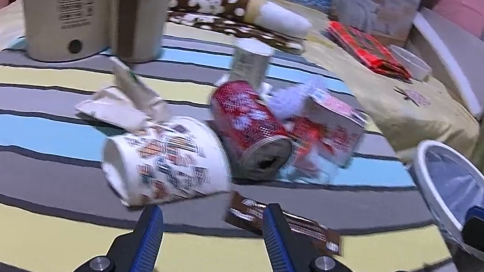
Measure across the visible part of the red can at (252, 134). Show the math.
Physical size: about 9.4 cm
Edges: (217, 88), (278, 169)
Size in pixels = sqrt((278 - 217)^2 + (169 - 88)^2) = 101 px
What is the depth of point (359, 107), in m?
0.398
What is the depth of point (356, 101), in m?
0.414
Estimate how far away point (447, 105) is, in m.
0.806
